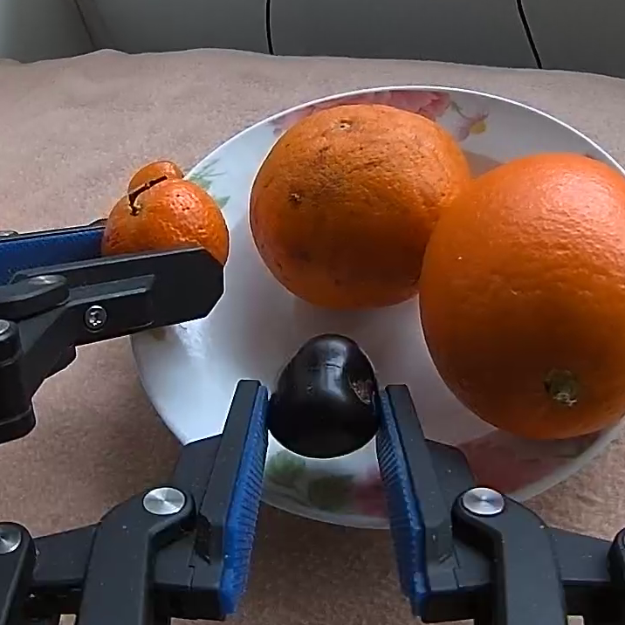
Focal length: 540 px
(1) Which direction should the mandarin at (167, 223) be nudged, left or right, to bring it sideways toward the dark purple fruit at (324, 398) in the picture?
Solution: right
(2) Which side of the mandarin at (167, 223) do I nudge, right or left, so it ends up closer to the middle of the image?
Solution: left
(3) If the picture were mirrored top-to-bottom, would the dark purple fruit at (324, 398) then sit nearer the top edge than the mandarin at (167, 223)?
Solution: yes
